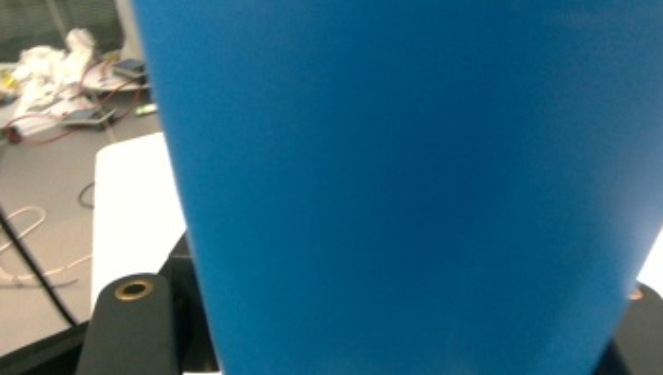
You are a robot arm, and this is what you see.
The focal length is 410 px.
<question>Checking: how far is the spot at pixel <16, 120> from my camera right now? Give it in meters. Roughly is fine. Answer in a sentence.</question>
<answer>The depth of the spot at pixel <16, 120> is 1.99 m.</answer>
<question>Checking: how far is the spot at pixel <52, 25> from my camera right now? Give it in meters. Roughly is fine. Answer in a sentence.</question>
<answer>The depth of the spot at pixel <52, 25> is 2.33 m.</answer>
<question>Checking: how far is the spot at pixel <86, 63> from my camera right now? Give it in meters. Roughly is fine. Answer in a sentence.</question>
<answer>The depth of the spot at pixel <86, 63> is 2.15 m.</answer>
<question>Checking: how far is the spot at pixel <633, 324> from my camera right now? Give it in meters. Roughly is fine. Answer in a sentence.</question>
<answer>The depth of the spot at pixel <633, 324> is 0.07 m.</answer>
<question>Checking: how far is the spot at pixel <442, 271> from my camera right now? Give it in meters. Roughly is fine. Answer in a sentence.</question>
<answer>The depth of the spot at pixel <442, 271> is 0.05 m.</answer>
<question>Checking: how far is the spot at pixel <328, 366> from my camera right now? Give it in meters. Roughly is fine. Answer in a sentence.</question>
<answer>The depth of the spot at pixel <328, 366> is 0.06 m.</answer>
